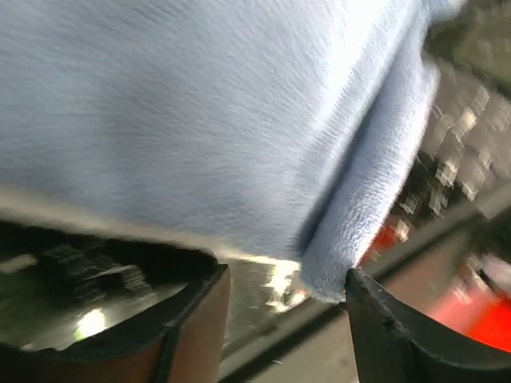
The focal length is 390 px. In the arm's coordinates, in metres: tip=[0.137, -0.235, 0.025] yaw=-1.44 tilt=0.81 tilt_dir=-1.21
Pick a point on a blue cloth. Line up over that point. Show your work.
Blue cloth: at (232, 119)
Where the gripper would land: (251, 248)
Offset right in the picture: about -0.015 m
Offset up in the picture: about 0.068 m
Picture right, in the arm's axes = (cos(yaw), sin(yaw)) = (cos(-1.44), sin(-1.44)) = (0.130, -0.991)
Picture up, in the arm's axes = (-sin(yaw), cos(yaw)) = (0.991, 0.130)
Move = offset right * picture right + offset up * picture up = -0.015 * (0.130, -0.991) + 0.068 * (0.991, 0.130) = (0.065, 0.024) m
Goal = tip + move = (0.137, -0.235) + (0.065, 0.024) = (0.202, -0.211) m
Length of the move = sqrt(0.065^2 + 0.024^2) = 0.069 m
Already lined up (within 0.02 m)? 0.069 >= 0.02, so no
